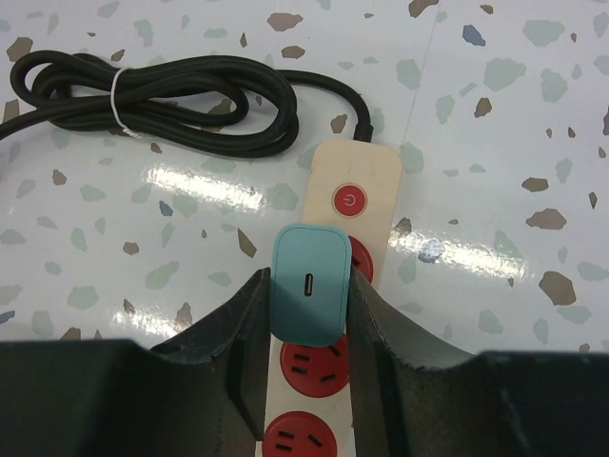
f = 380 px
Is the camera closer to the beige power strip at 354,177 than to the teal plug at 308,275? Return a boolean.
False
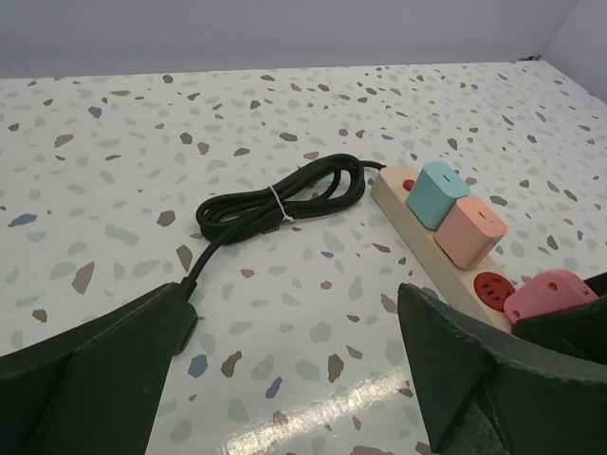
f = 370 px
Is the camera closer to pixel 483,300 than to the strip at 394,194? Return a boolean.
True
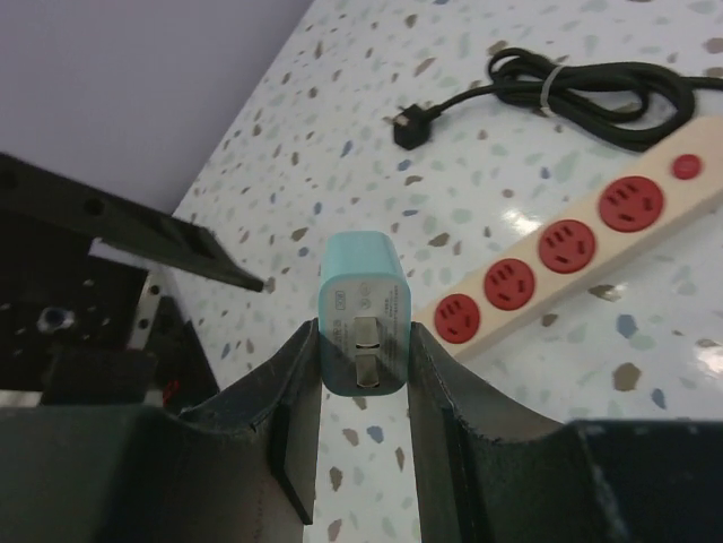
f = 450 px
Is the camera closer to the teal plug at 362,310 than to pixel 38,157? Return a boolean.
True
